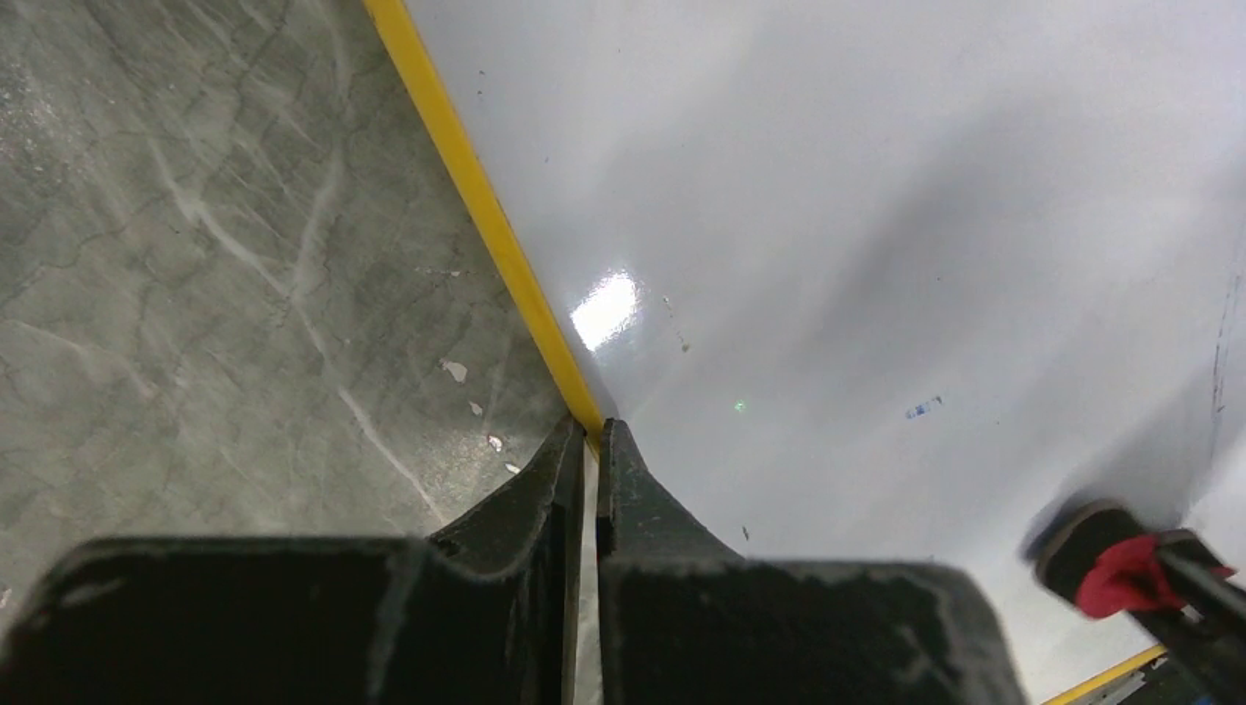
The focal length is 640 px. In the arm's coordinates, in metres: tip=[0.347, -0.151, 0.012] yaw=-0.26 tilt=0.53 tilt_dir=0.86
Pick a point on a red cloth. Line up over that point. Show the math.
Red cloth: at (1123, 583)
Going straight down, the gripper lands at: (591, 422)
Offset right in the image ≈ 0.166 m
Offset up in the image ≈ -0.070 m
Image right, in the arm's axes = (cos(yaw), sin(yaw)) = (cos(-0.26), sin(-0.26)) = (0.966, -0.257)
Image up, in the arm's axes = (-sin(yaw), cos(yaw)) = (0.257, 0.966)
Move = offset right * image right + offset up * image up = 0.166 * (0.966, -0.257) + (-0.070) * (0.257, 0.966) = (0.142, -0.110) m
New position = tip + move = (0.347, -0.151) + (0.142, -0.110) = (0.489, -0.261) m
Distance to move = sqrt(0.142^2 + (-0.110)^2) = 0.180 m
Lined up to begin with (within 0.02 m)? 0.180 >= 0.02, so no
